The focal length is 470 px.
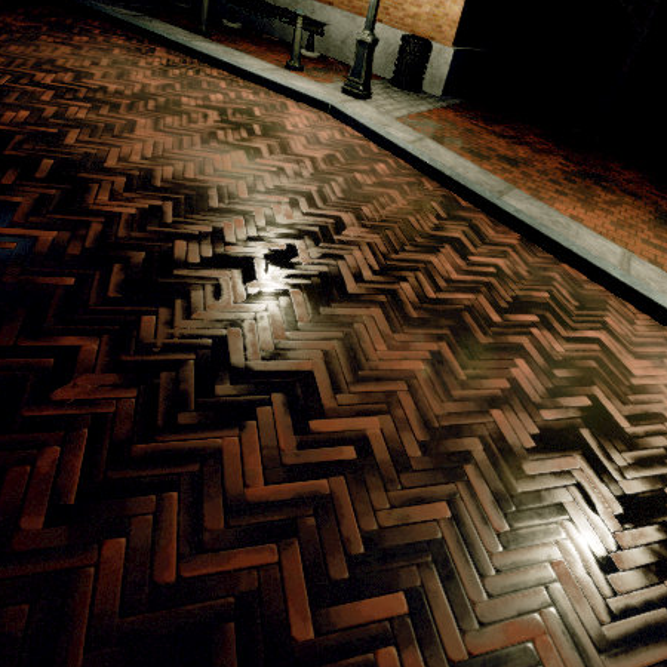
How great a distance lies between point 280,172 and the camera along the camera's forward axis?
480 centimetres

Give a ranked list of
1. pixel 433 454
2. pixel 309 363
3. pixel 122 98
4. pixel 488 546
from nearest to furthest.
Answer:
pixel 488 546, pixel 433 454, pixel 309 363, pixel 122 98

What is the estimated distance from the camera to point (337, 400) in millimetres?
2515

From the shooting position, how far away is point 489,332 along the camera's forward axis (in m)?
3.27

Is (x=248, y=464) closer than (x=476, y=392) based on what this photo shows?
Yes

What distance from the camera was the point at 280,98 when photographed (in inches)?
275

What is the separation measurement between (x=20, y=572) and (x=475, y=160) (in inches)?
244

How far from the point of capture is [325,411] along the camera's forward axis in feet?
8.02

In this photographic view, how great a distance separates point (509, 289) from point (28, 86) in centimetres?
525

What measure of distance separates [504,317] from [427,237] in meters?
1.20

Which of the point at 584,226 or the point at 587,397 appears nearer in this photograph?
the point at 587,397

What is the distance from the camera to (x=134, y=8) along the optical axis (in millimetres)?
9301

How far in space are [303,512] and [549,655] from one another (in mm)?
1068

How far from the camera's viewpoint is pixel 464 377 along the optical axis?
2.84 meters

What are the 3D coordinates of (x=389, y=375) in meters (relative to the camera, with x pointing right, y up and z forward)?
(0.33, -0.24, 2.74)

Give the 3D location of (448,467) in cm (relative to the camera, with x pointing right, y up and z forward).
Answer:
(57, -66, 229)

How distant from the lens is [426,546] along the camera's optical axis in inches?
77.2

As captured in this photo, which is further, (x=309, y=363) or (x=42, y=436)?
(x=309, y=363)

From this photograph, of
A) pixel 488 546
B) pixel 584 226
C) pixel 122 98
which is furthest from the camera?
pixel 122 98

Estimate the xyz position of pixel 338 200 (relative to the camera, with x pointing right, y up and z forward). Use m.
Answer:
(0.07, 1.27, 4.54)

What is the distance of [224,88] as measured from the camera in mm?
6770

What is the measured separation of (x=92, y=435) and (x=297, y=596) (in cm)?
109

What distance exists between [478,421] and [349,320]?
40.8 inches
